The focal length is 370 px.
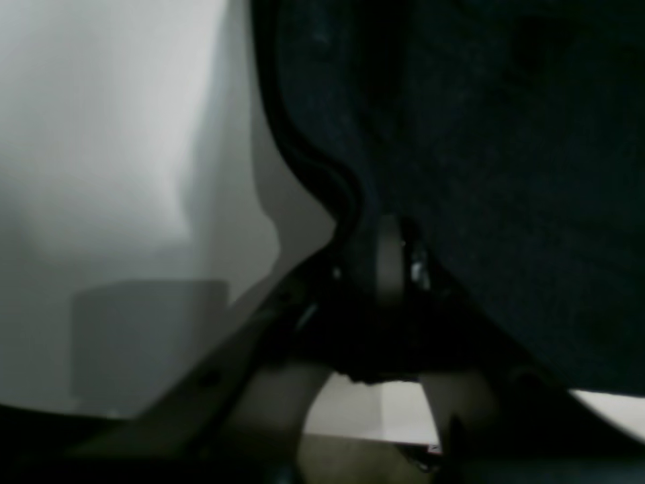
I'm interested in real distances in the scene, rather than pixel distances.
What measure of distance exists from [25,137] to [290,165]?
0.086 m

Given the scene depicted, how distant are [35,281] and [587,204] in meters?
0.188

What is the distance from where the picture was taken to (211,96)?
4.86 inches

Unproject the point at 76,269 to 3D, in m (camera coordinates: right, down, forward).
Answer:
(-0.080, 0.009, 0.132)

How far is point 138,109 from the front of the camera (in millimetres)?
126

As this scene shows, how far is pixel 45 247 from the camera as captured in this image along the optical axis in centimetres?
13.3

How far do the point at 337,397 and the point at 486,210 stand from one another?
83 mm

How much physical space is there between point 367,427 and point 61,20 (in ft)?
0.550

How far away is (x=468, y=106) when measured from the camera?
0.361 ft

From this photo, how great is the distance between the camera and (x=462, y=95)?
109mm

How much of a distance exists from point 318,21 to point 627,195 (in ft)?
0.389

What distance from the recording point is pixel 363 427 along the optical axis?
5.04 inches

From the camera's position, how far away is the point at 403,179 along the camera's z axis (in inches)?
4.52

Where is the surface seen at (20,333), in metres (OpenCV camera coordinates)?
(-0.100, 0.031, 0.136)

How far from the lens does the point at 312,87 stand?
0.361 ft

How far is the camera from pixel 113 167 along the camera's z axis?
5.06 inches

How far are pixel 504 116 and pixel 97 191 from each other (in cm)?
13.4

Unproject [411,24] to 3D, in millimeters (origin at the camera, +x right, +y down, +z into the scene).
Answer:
(27, -66, 109)
